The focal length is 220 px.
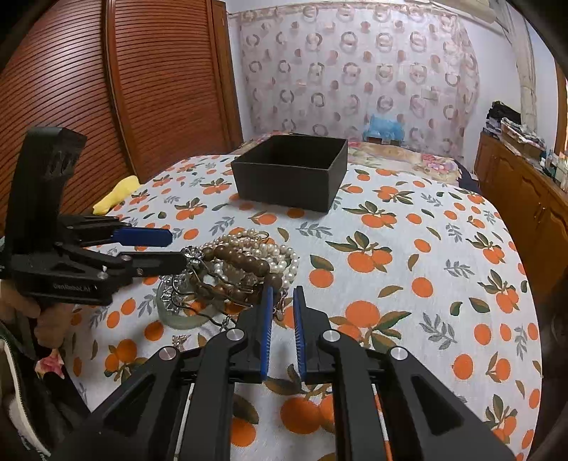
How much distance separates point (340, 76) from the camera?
153.6 cm

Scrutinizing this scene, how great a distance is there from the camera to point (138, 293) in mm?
189

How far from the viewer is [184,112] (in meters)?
0.950

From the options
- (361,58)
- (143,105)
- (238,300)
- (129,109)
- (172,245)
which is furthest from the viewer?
(361,58)

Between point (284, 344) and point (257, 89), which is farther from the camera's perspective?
point (257, 89)

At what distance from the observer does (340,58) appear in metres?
1.409

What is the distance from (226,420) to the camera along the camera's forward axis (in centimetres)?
4.4

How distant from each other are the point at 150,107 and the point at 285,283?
41.89 inches

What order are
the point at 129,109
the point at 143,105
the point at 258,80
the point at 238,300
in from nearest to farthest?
the point at 238,300 → the point at 129,109 → the point at 143,105 → the point at 258,80

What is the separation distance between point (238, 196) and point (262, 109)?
2178 millimetres

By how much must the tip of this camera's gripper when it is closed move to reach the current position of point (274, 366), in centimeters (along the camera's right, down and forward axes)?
(-0.7, 5.2, 0.3)

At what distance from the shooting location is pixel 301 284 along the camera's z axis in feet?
0.602

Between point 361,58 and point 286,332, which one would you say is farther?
point 361,58

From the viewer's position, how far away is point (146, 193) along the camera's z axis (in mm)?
376

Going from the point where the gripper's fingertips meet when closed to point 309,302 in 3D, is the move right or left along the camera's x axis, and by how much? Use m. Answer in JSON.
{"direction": "right", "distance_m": 0.020}

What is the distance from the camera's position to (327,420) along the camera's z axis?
0.100 meters

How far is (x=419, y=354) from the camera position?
4.76 inches

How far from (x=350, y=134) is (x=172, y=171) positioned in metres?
1.901

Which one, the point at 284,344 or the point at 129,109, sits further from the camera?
the point at 129,109

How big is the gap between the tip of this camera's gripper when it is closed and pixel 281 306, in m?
0.041

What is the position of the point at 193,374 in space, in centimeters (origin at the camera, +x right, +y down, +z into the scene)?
(-3.2, 4.8, 6.3)

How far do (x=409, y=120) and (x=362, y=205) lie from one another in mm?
1942

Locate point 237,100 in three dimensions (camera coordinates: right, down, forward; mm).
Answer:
(-487, -1480, 1960)

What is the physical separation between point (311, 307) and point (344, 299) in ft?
0.092

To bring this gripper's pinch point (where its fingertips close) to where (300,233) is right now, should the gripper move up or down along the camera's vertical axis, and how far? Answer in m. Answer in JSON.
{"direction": "up", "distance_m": 0.043}

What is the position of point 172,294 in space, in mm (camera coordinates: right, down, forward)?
(-104, 52, 182)

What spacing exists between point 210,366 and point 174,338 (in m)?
0.118
